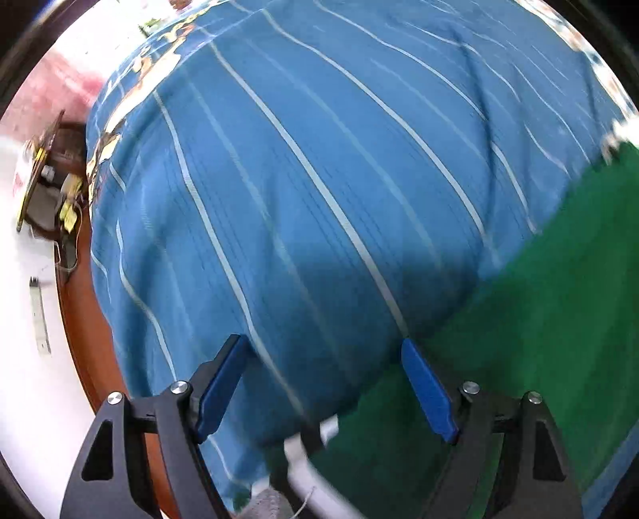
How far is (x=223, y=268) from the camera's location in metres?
0.113

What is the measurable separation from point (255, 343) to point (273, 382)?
0.068 ft

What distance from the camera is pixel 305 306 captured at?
0.357 feet

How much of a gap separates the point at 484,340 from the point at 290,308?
0.095m

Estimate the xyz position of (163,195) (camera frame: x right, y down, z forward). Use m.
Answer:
(-0.094, -0.045, 0.119)

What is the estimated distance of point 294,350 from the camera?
10.7 cm

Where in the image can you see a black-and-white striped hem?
[308,439]

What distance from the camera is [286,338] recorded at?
0.352ft

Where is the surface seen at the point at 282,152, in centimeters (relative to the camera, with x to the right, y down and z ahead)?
(-2.1, -6.4, 12.0)

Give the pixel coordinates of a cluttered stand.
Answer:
(47,187)

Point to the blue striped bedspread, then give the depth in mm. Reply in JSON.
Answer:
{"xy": [299, 179], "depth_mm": 117}

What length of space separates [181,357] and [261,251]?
0.245 feet

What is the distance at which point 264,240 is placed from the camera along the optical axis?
11.4 cm

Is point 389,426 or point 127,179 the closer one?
point 389,426

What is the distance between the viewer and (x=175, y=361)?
0.369 ft

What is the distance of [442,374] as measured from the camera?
0.250 ft

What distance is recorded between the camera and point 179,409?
0.192 ft

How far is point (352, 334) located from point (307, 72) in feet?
0.546

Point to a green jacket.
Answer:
[539,299]
